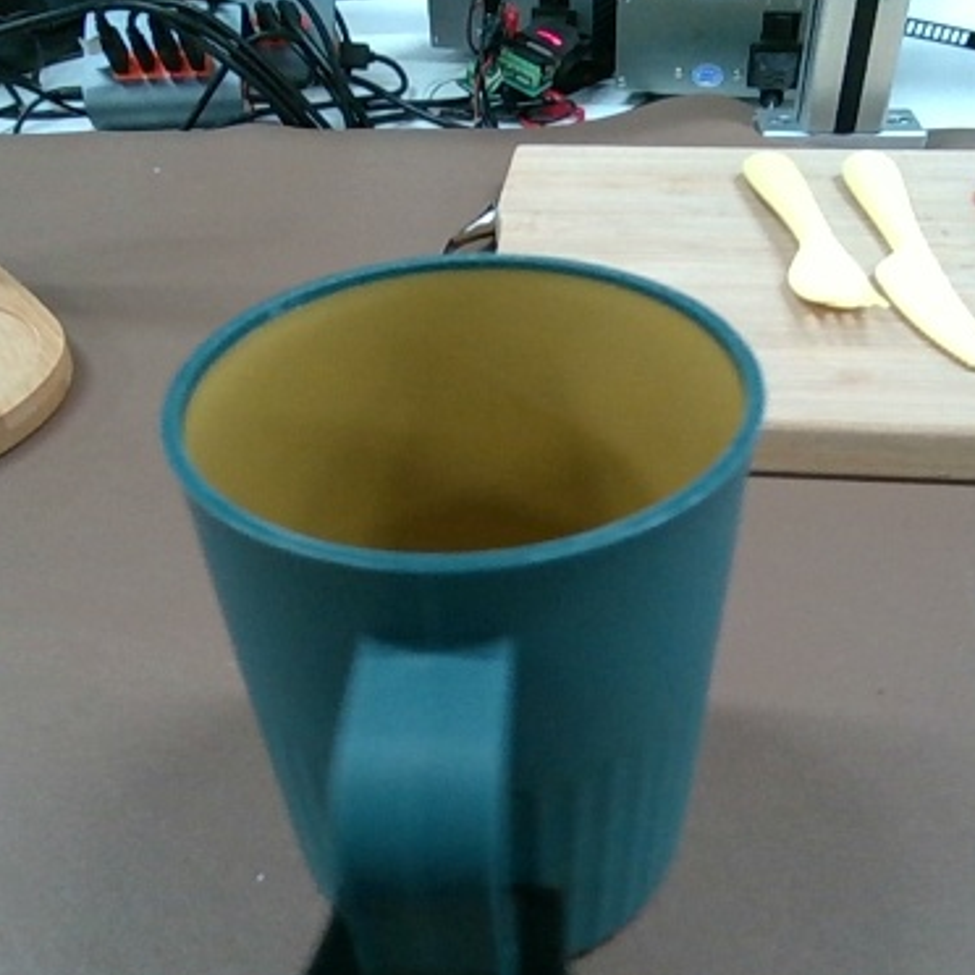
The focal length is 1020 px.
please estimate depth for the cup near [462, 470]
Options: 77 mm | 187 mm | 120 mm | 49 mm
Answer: 187 mm
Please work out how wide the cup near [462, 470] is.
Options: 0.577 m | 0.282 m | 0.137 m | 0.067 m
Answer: 0.067 m
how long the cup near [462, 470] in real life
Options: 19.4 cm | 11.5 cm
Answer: 11.5 cm
